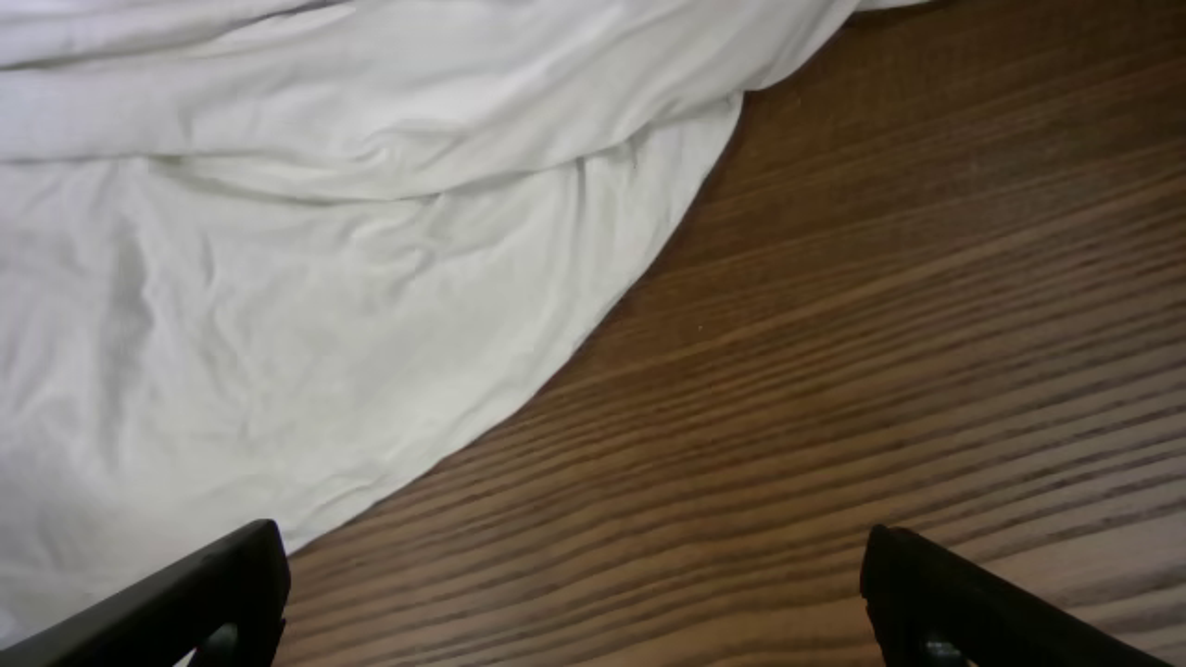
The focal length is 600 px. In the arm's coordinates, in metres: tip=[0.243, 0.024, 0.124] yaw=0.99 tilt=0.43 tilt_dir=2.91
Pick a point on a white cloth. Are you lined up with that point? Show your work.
White cloth: at (347, 195)
Where the gripper would land: (645, 415)
Error right in the picture ≈ -0.123 m
Error up in the picture ≈ 0.088 m
Picture right, in the arm's axes = (cos(yaw), sin(yaw)) = (cos(0.99), sin(0.99)) = (0.549, 0.836)
Picture up, in the arm's axes = (-sin(yaw), cos(yaw)) = (-0.836, 0.549)
Move = error right × picture right + error up × picture up = -0.123 × (0.549, 0.836) + 0.088 × (-0.836, 0.549) = (-0.141, -0.055) m
Goal = tip + move = (0.243, 0.024) + (-0.141, -0.055) = (0.102, -0.031) m
Distance to move = √((-0.141)² + (-0.055)²) = 0.151 m
Lined up (within 0.02 m)? 0.151 ≥ 0.02, so no
